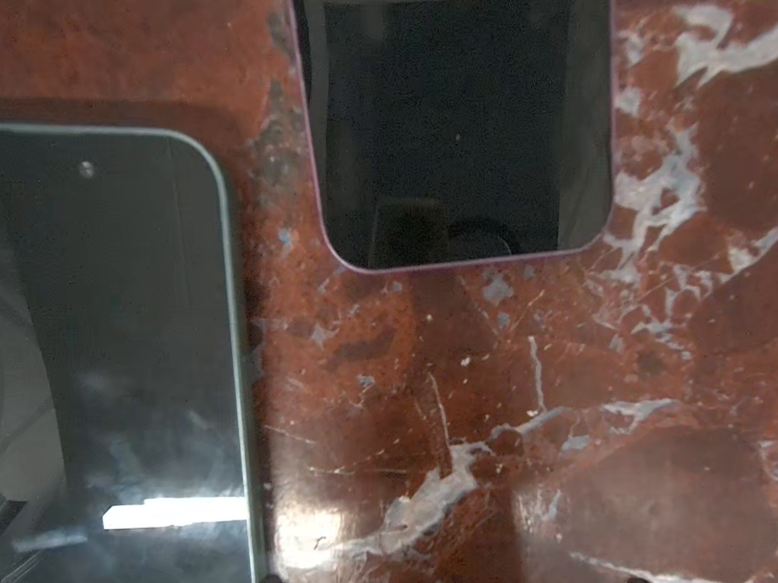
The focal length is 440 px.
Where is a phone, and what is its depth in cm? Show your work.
Location: (454, 45)
Opposite edges: (308, 109), (612, 107)
Apparent span = √((612 − 308)² + (109 − 107)²) = 304 px
True span ≈ 7.1 cm
Distance from the camera = focal length × true span / apparent span = 440 × 7.1 / 304 = 10.3 cm
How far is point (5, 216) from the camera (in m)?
0.10
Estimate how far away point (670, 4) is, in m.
0.11
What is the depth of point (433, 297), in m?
0.12
